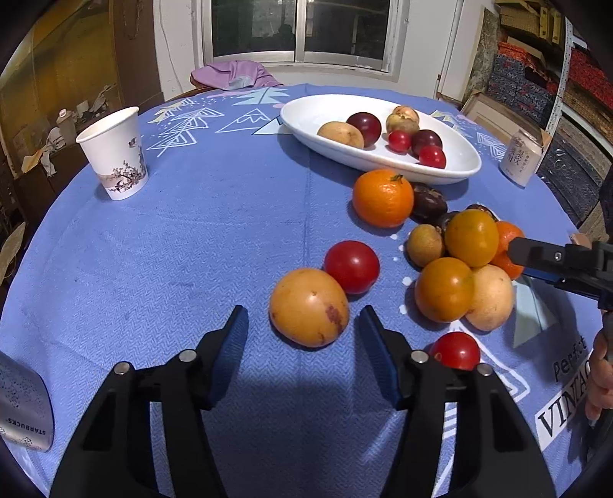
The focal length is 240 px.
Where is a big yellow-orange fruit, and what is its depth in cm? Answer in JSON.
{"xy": [309, 307], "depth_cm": 10.2}
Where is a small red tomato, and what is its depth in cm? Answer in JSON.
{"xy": [352, 263], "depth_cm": 12.0}
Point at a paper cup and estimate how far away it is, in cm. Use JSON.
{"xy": [113, 166], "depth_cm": 16.0}
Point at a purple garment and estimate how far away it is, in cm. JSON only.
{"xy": [233, 75], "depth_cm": 78.4}
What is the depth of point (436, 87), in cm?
105.1
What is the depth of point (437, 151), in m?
0.197
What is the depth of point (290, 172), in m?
0.214
